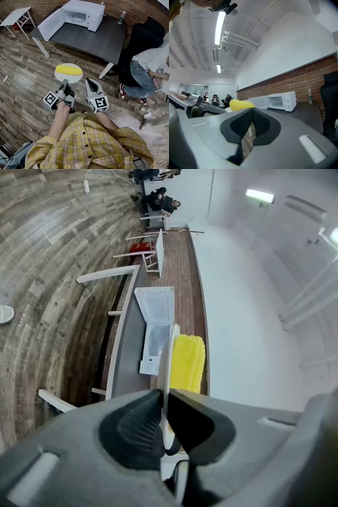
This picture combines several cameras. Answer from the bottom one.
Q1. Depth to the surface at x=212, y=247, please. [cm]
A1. 194.6 cm

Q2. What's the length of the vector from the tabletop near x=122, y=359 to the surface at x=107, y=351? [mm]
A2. 997 mm

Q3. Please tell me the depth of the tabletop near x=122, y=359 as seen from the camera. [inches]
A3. 21.1 in

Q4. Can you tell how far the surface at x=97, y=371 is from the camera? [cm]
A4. 123.7 cm

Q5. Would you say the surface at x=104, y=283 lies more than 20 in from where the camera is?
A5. yes

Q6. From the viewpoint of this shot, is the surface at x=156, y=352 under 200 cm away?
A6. yes

